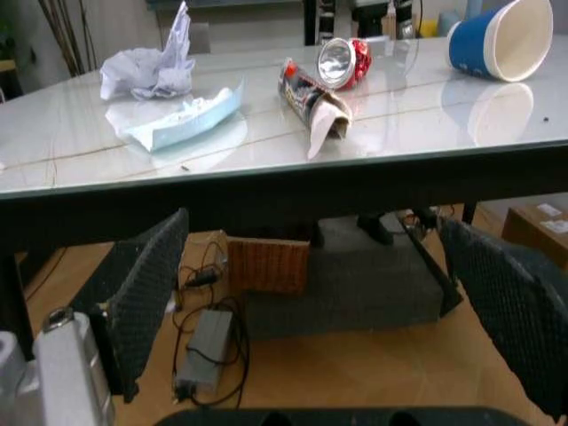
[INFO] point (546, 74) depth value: 16.5 inches
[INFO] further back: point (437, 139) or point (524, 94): point (524, 94)
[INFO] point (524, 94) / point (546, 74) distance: 5.0 inches
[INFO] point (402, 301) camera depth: 42.8 inches
